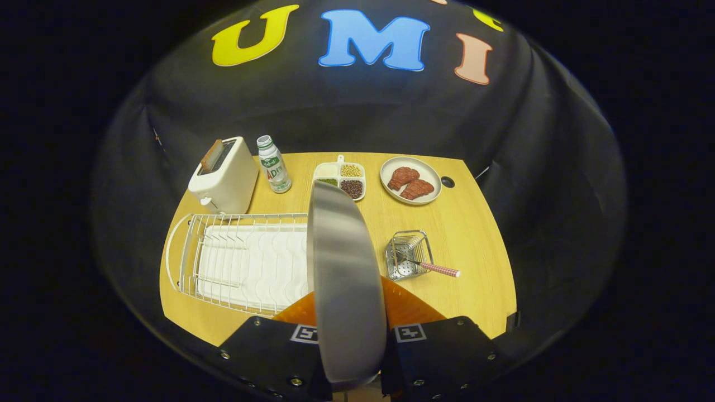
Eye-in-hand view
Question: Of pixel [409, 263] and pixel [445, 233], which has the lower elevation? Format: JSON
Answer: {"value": "pixel [445, 233]"}

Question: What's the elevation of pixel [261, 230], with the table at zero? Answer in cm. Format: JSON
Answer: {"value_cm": 1.7}

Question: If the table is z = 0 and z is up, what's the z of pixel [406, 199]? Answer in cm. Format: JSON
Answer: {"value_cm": 2.5}

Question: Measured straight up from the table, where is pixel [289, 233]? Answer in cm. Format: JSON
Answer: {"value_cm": 1.6}

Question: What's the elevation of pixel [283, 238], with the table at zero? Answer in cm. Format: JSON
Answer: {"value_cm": 1.5}

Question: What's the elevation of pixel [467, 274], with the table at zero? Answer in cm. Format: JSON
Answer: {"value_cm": 0.0}

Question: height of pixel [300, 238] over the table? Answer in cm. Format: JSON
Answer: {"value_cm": 1.6}

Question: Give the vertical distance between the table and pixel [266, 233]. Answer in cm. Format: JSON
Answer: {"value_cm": 1.6}

